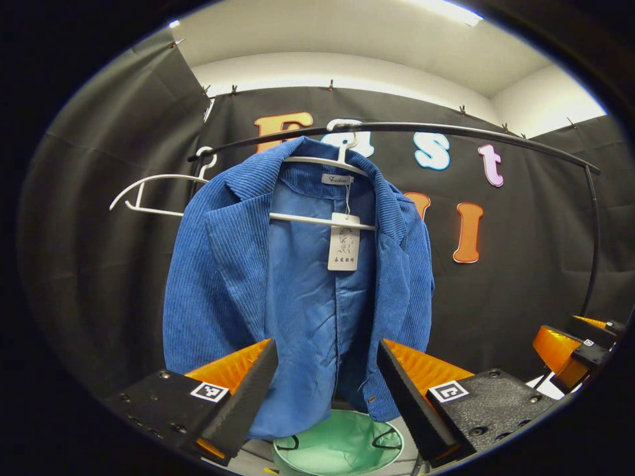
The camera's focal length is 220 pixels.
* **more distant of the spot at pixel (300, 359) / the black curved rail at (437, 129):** spot at pixel (300, 359)
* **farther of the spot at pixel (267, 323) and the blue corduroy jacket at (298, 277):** blue corduroy jacket at (298, 277)
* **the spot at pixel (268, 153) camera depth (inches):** 9
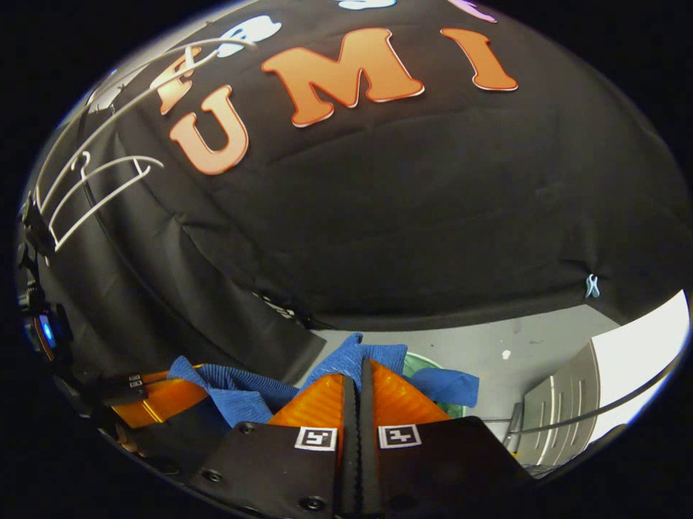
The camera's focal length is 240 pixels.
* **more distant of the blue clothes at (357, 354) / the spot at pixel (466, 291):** spot at pixel (466, 291)
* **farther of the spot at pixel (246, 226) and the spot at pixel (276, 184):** spot at pixel (246, 226)
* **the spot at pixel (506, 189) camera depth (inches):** 21
